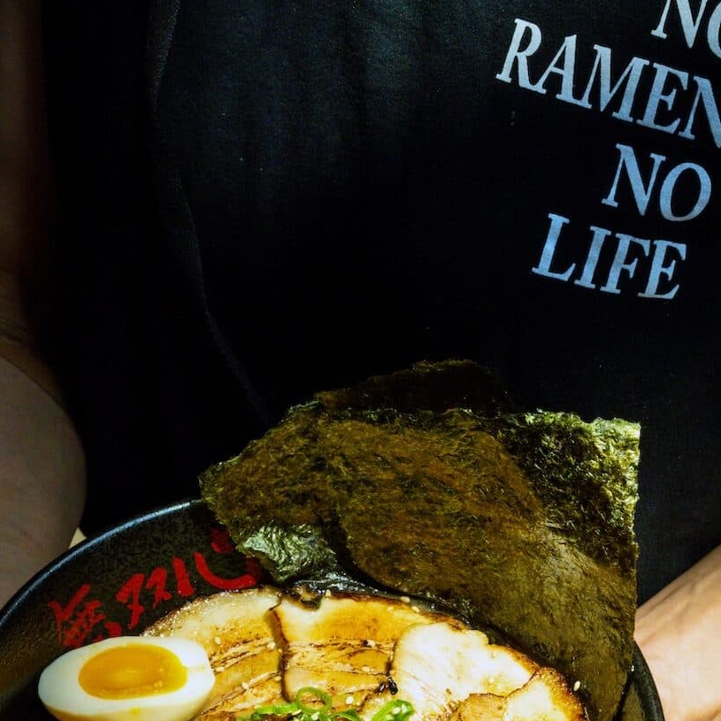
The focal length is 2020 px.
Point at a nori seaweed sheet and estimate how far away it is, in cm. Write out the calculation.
Pixel: (455, 510)
Edge pixels: (245, 448), (632, 568)
Span in pixels = √((632 - 245)² + (568 - 448)²) = 405 px
Real span ≈ 13.3 cm
Distance = focal length × real span / span in pixels = 2020 × 13.3 / 405 = 66.3 cm
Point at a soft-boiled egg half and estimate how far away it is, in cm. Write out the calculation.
Pixel: (129, 686)
Edge pixels: (38, 690), (213, 679)
Span in pixels = √((213 - 38)² + (690 - 679)²) = 175 px
Real span ≈ 5.5 cm
Distance = focal length × real span / span in pixels = 2020 × 5.5 / 175 = 63.5 cm
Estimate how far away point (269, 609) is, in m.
0.68
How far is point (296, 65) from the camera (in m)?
0.66
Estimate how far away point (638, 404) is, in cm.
69.0
